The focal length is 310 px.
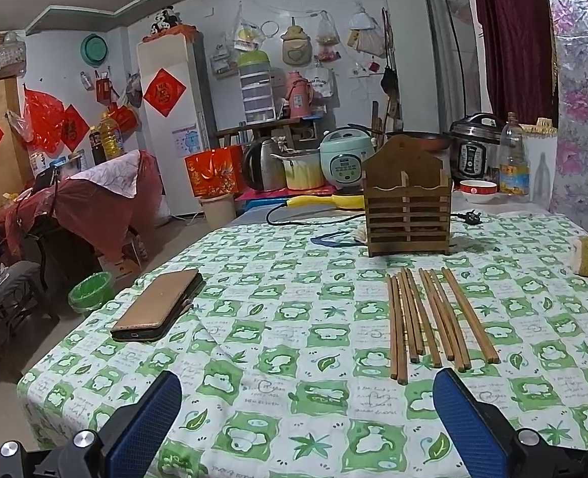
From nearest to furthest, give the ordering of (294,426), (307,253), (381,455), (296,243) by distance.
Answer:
(381,455) < (294,426) < (307,253) < (296,243)

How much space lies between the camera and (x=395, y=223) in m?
0.491

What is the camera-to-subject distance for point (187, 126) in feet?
7.990

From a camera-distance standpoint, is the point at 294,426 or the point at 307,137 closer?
the point at 294,426

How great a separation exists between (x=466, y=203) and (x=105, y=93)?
3.169 meters

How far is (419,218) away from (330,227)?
251 mm

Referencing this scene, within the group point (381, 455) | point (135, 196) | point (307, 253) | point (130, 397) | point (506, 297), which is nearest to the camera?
point (381, 455)

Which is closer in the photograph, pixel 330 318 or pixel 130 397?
pixel 130 397

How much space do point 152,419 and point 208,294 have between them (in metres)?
0.376

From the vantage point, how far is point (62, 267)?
179.8 centimetres

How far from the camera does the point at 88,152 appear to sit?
1657 millimetres

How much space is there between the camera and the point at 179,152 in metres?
2.558

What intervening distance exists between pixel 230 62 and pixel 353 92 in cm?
109.5

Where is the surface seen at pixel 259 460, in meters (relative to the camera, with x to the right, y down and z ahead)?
(-0.026, 0.150, 0.173)

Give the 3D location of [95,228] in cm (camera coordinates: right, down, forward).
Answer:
(-109.2, -9.6, 146.6)

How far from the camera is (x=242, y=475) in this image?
16.3 cm

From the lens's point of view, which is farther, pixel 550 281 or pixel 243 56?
pixel 243 56

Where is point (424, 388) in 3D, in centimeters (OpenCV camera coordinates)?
(10.8, 12.0, 21.8)

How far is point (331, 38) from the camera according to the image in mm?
2218

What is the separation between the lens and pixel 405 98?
2.174 metres

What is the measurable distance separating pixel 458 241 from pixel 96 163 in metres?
1.958

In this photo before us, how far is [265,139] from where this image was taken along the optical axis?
1.261 meters

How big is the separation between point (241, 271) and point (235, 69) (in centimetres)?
250.8
